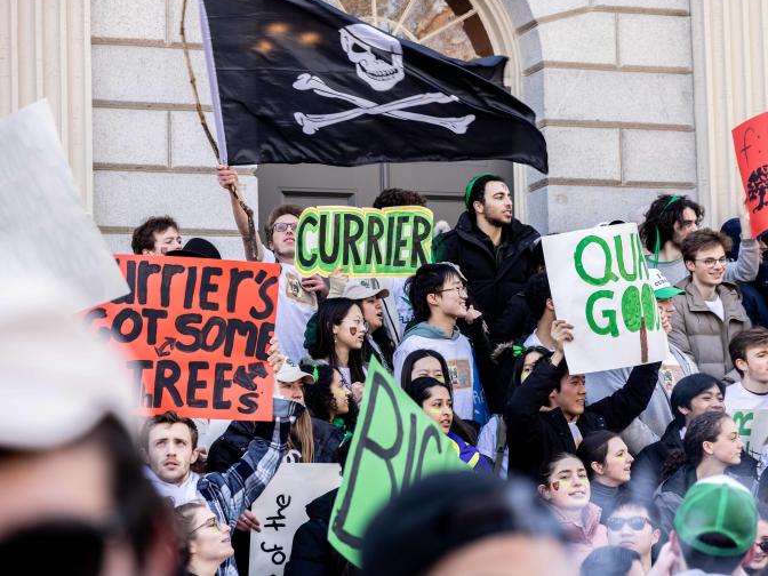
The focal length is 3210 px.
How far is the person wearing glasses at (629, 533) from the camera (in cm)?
1262.5
